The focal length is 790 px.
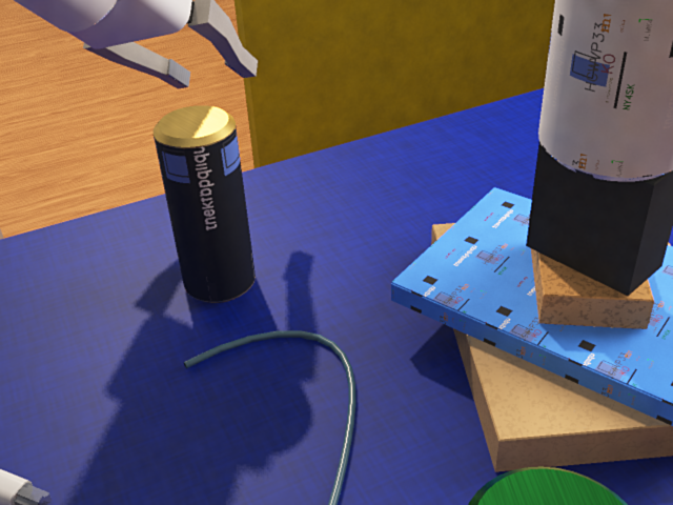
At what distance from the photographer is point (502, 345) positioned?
1.565 ft

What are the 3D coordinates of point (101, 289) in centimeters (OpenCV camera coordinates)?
(-17.5, 2.8, 58.6)

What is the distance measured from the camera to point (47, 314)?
566 millimetres

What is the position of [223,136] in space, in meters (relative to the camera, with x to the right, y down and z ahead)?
(-0.071, -0.073, 0.495)

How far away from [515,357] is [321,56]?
4.561 feet

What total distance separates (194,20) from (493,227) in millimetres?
254

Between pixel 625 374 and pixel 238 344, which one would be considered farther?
pixel 238 344

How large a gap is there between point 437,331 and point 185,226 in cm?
18.4

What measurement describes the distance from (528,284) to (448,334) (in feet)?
0.213

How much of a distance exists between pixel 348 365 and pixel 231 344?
81 mm

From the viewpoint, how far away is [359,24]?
1.763 meters

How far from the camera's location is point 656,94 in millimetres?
376

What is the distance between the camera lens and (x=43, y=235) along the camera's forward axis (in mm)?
646

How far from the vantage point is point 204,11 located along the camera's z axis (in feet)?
1.778

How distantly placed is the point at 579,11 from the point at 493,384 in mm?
210

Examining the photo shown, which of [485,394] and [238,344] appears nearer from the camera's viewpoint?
[485,394]

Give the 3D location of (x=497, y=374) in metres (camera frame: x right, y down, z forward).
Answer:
(0.095, 0.071, 0.463)

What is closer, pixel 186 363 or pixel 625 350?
pixel 625 350

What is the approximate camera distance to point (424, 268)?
0.521 m

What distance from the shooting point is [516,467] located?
1.440 feet

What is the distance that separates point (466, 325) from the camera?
488 millimetres
